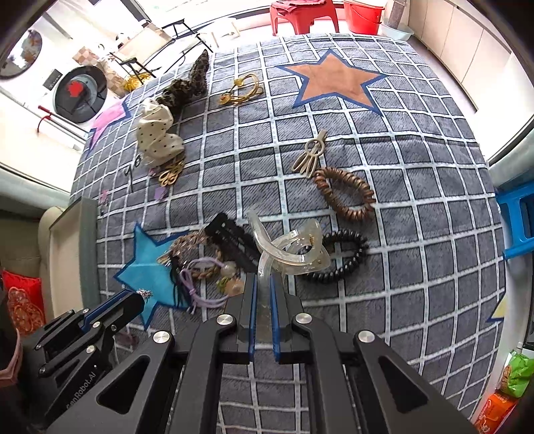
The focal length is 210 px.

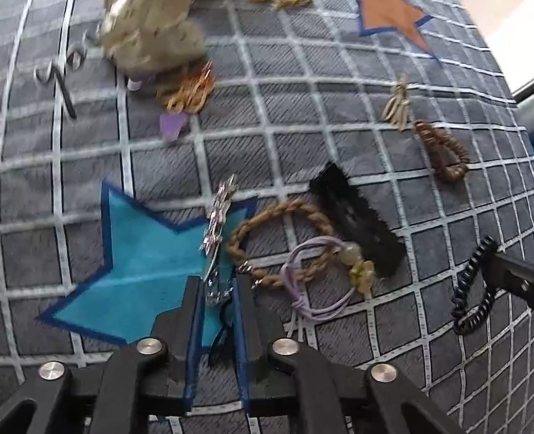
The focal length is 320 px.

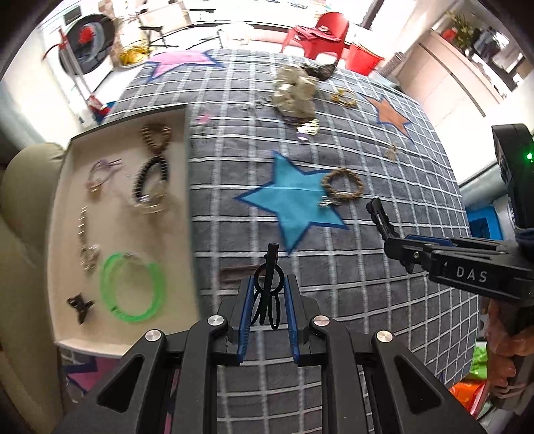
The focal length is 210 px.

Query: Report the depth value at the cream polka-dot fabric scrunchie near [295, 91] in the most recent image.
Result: The camera sees the cream polka-dot fabric scrunchie near [295, 91] in the most recent image at a depth of 25.5 cm.
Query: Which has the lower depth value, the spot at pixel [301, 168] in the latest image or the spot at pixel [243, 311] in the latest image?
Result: Between the spot at pixel [301, 168] in the latest image and the spot at pixel [243, 311] in the latest image, the one closer to the camera is the spot at pixel [243, 311] in the latest image.
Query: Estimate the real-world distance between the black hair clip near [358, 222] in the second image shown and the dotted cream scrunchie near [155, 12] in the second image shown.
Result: Going straight from the black hair clip near [358, 222] in the second image shown to the dotted cream scrunchie near [155, 12] in the second image shown covers 17.6 cm.
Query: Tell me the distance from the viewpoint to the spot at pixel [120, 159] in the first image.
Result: The spot at pixel [120, 159] in the first image is at a depth of 27.2 cm.
